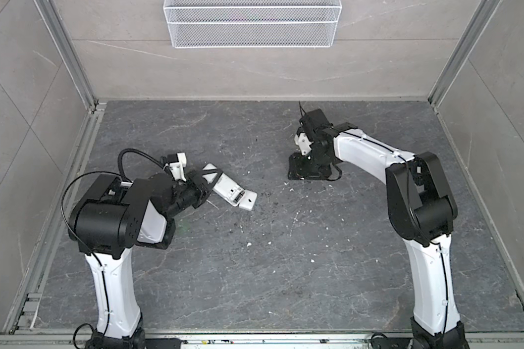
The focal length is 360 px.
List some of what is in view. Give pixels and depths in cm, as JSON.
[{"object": "white remote control", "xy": [227, 187], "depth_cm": 94.1}, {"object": "white wire mesh basket", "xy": [218, 12], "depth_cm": 97.7}]
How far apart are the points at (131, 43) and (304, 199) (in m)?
0.688
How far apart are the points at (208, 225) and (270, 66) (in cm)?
53.5
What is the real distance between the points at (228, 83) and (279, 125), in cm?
22.8
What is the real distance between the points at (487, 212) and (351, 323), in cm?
54.3
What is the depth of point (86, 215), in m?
0.547
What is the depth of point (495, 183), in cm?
99.3
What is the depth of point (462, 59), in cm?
110.8
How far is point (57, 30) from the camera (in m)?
1.017
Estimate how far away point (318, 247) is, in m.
0.909
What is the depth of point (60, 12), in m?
1.000
